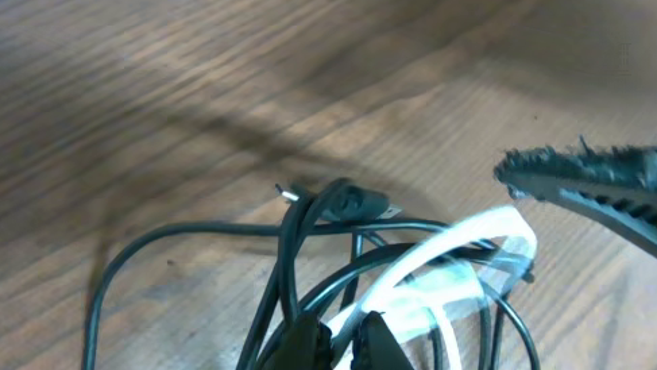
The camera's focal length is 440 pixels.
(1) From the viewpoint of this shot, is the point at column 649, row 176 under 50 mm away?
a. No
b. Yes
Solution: a.
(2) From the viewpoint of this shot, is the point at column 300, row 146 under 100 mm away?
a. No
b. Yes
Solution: a.
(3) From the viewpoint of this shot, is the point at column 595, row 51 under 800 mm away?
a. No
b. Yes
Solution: b.
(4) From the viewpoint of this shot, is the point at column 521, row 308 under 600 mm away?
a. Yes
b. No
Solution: a.
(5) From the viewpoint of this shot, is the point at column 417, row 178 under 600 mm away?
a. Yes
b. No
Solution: a.
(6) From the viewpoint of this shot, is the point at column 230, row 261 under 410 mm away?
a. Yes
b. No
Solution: a.
